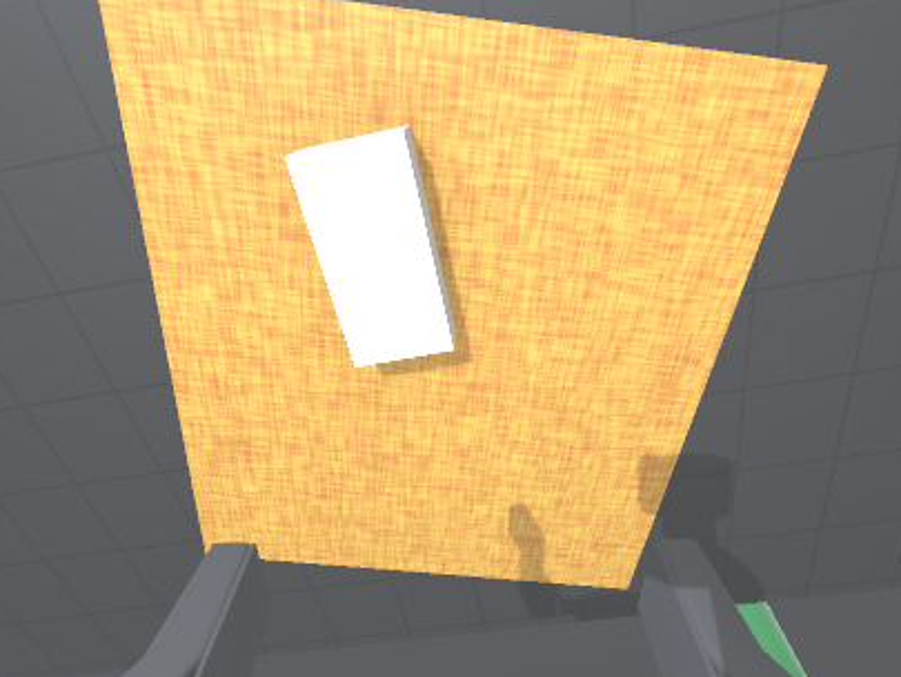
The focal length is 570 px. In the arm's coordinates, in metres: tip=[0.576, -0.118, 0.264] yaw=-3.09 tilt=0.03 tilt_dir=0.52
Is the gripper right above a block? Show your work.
Block: pixel (374, 243)
Spot straight below the gripper: (464, 279)
Offset right in the image ~ -0.040 m
Offset up in the image ~ 0.025 m
Image right, in the arm's axes = (cos(yaw), sin(yaw)) = (cos(-3.09), sin(-3.09)) = (-0.999, -0.052)
Image up, in the arm's axes = (-sin(yaw), cos(yaw)) = (0.052, -0.999)
Move = offset right * image right + offset up * image up = -0.040 * (-0.999, -0.052) + 0.025 * (0.052, -0.999) = (0.041, -0.023) m
Goal = tip + move = (0.576, -0.118) + (0.041, -0.023) = (0.617, -0.141) m
Distance to move = sqrt(0.041**2 + (-0.023)**2) = 0.047 m
Lined up (within 0.02 m)? 0.047 >= 0.02, so no
